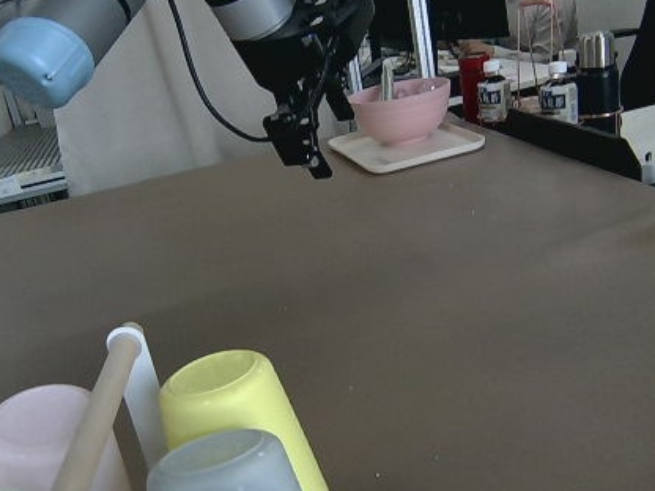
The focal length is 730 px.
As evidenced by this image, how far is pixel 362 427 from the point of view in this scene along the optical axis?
1.863 feet

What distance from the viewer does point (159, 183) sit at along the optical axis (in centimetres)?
146.1

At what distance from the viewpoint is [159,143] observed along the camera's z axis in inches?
80.98

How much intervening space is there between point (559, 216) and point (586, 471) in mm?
476

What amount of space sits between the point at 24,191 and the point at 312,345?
5.299ft

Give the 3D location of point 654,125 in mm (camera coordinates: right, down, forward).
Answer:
(697, -257, 1557)

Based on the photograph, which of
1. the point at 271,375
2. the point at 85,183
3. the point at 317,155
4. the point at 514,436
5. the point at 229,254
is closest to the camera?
the point at 271,375

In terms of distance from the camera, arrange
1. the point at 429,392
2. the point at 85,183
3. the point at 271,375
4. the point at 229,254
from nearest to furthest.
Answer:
the point at 271,375 < the point at 429,392 < the point at 229,254 < the point at 85,183

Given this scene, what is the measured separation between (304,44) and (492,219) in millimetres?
392

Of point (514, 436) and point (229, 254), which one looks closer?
point (514, 436)

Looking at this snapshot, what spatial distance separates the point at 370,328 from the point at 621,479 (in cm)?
30.3

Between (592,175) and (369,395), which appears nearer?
(369,395)

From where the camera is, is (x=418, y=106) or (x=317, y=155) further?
(x=418, y=106)

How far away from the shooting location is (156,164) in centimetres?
207.0

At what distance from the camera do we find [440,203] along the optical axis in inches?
40.41

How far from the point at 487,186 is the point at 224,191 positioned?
1.587 feet

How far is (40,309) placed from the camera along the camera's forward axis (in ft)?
3.06

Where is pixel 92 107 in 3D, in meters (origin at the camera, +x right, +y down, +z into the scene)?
(-0.646, -0.379, 2.004)

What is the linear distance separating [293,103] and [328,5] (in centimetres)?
9.9

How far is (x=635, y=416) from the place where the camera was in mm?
519

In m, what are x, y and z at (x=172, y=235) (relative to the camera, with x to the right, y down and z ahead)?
(-0.239, -0.016, 1.123)

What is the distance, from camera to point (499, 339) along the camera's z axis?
655 millimetres

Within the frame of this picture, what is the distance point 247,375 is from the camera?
1.177ft
